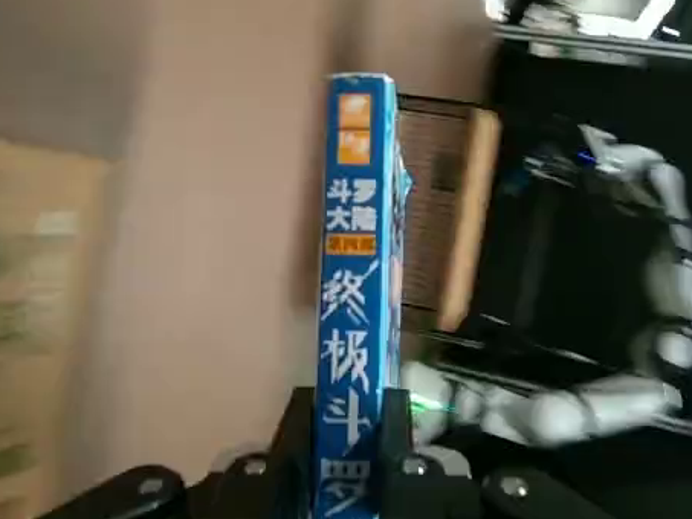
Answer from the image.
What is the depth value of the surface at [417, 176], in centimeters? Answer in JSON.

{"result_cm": 90.2}

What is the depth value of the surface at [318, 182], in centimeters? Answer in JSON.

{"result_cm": 67.2}

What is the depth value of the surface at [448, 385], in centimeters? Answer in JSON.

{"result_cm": 138.8}

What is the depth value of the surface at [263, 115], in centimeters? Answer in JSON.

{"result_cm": 51.8}

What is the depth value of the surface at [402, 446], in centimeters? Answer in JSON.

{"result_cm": 12.0}

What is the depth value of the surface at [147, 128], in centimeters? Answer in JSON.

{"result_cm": 37.9}

